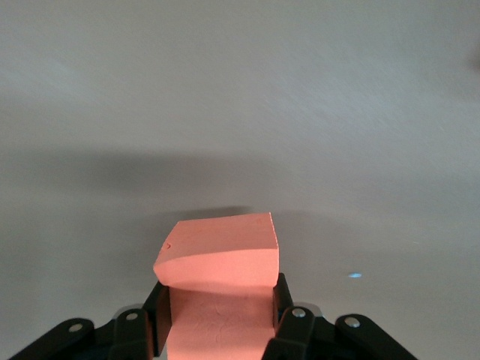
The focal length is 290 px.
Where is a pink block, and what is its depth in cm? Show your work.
Position in the image: (217, 264)
Opposite edges: (170, 289), (274, 285)
Span in the image = sqrt((274 - 170)**2 + (289 - 285)**2) = 104 px
Real span ~ 5.0 cm
Depth = focal length * real span / span in the image = 290 * 5.0 / 104 = 13.9 cm
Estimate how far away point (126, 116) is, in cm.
22.1
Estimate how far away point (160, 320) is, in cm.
12.6
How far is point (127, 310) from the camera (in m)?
0.12
